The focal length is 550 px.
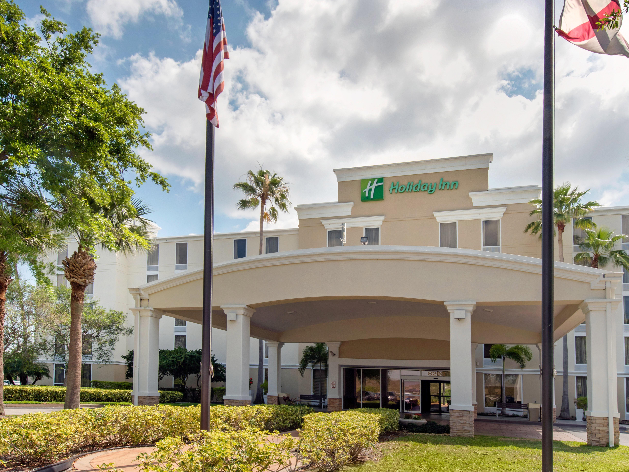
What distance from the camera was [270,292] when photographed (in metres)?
17.3

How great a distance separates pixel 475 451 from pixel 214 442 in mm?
6949

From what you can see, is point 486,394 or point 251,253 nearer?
point 486,394

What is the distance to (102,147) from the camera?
14.8 meters

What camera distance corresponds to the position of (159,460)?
305 inches

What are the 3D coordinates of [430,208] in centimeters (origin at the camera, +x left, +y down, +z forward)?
(-682, -158, 3206)

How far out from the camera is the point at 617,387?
26438mm

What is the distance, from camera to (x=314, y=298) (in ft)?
56.0

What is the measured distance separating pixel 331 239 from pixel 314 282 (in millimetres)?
17091

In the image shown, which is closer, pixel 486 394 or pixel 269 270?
pixel 269 270

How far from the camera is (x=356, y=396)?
29.5 m

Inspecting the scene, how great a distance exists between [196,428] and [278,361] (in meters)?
15.0

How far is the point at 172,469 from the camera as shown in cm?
753

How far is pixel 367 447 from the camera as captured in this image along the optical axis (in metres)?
11.4

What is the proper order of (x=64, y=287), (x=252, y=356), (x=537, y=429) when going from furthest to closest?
(x=252, y=356), (x=64, y=287), (x=537, y=429)

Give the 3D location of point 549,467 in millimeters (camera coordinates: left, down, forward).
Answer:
(-3884, 3826, 8985)

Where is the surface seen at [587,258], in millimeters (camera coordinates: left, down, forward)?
(-15542, 1304, 30851)

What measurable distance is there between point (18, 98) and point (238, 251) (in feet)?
96.5

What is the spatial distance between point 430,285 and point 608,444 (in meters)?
6.23

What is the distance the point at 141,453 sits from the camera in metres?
7.55

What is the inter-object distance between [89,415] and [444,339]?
15983 mm

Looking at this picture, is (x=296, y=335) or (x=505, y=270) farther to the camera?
(x=296, y=335)

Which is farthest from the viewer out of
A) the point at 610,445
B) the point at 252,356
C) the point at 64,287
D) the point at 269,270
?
the point at 252,356
